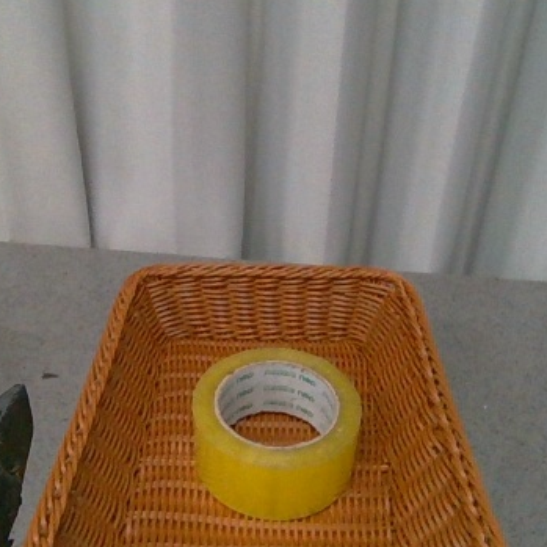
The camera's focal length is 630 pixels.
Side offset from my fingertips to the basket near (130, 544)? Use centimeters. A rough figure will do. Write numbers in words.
seven centimetres left
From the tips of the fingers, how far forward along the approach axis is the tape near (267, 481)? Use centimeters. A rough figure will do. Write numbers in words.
eighteen centimetres
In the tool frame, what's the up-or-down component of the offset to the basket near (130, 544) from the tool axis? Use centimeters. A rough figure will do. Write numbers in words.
twenty-seven centimetres down
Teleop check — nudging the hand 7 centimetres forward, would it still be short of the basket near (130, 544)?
yes
